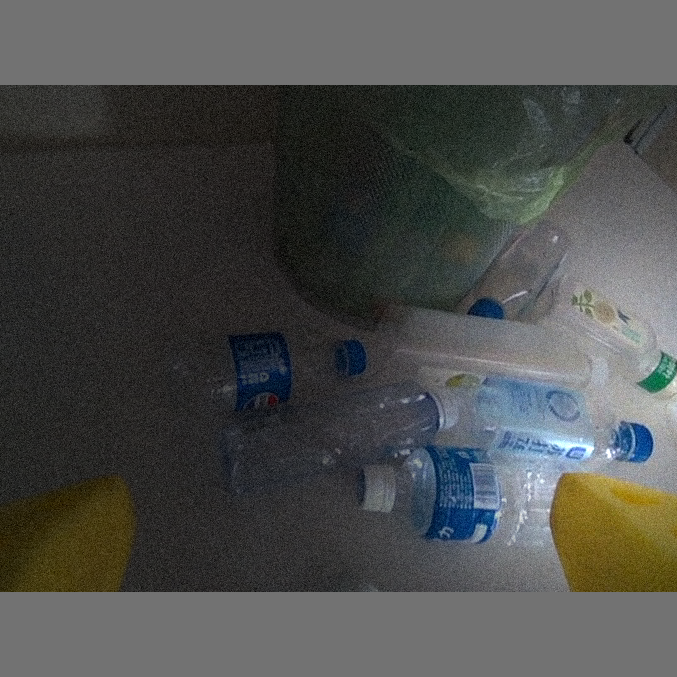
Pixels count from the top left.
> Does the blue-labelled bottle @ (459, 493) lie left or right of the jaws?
right
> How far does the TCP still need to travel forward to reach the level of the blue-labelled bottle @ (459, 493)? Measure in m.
0.17 meters
